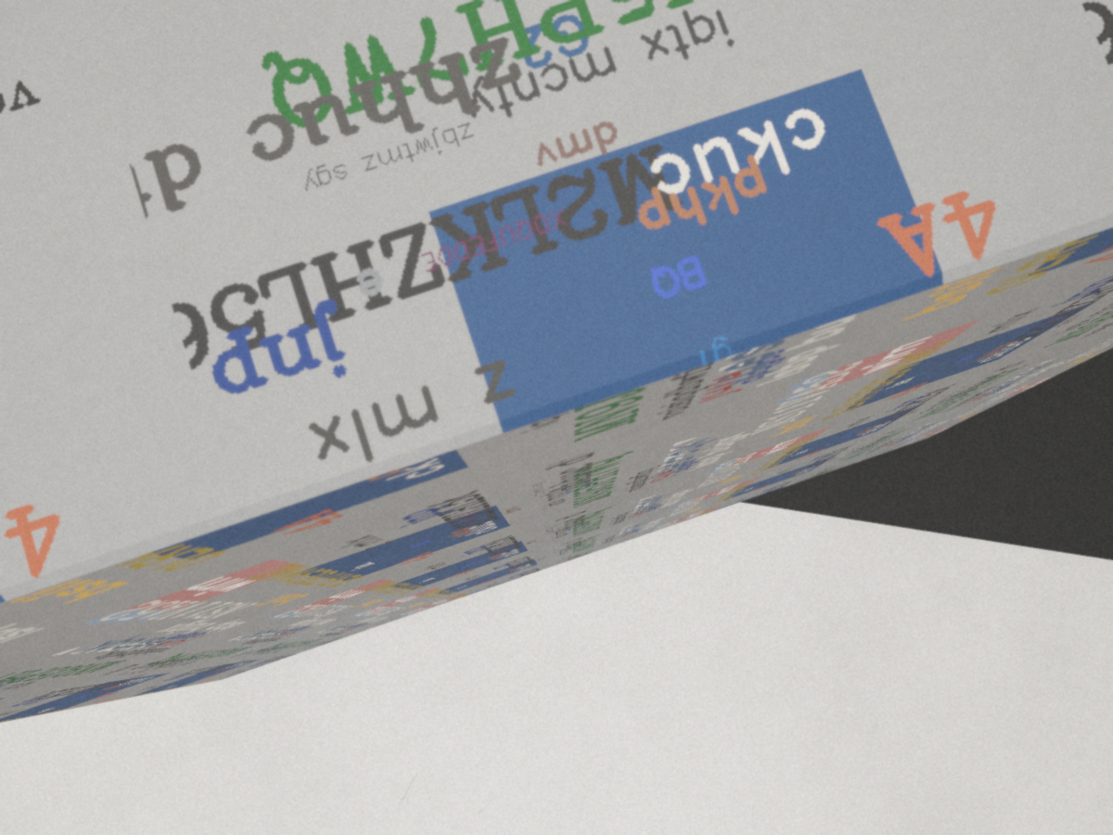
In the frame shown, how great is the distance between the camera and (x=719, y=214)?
93 millimetres

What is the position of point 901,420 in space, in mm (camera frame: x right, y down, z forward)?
(64, 1, 239)

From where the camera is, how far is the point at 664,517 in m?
0.296

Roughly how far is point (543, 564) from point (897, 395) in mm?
160

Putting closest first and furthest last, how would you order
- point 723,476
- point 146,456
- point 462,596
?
point 146,456 → point 723,476 → point 462,596

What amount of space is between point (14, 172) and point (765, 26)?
0.187ft

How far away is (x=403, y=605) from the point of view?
0.949ft

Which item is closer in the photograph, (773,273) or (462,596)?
(773,273)

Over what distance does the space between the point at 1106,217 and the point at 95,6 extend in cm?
7.7

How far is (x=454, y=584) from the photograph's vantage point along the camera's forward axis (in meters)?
0.276

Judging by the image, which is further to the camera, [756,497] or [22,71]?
[756,497]

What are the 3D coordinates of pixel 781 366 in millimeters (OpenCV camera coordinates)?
(19, -4, 107)

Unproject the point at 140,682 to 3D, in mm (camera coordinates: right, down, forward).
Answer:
(-78, 50, 239)

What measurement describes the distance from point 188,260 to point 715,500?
0.219m

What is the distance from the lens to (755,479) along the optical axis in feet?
0.878

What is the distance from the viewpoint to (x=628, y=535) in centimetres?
32.8

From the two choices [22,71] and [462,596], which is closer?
[22,71]

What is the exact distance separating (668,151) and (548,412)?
21mm

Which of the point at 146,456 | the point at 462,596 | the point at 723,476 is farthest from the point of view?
the point at 462,596

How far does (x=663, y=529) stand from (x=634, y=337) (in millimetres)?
272

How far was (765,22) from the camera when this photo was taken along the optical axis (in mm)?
96

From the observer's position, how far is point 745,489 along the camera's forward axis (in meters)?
0.296

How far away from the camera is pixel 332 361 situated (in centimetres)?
9.2
